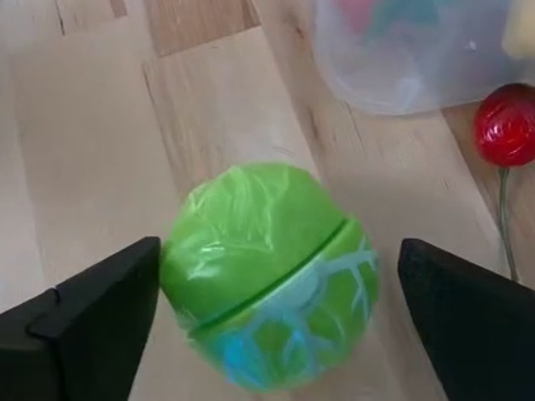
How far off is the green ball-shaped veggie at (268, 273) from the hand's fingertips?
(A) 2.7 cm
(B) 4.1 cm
(A) 2.7 cm
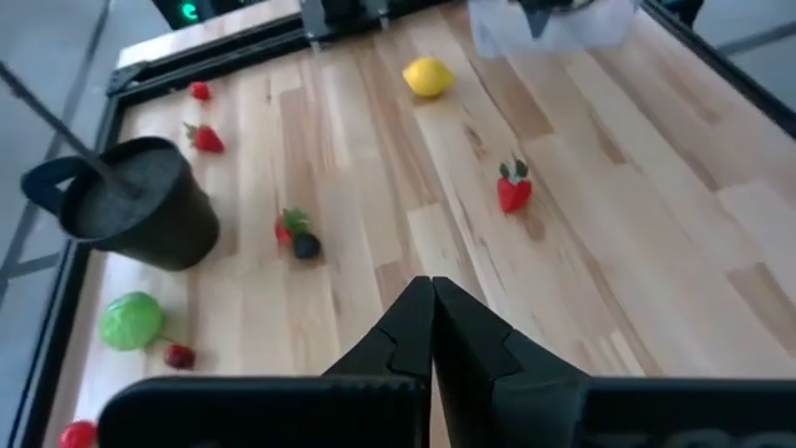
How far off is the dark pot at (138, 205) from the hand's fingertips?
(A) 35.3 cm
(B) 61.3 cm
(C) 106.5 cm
(A) 35.3 cm
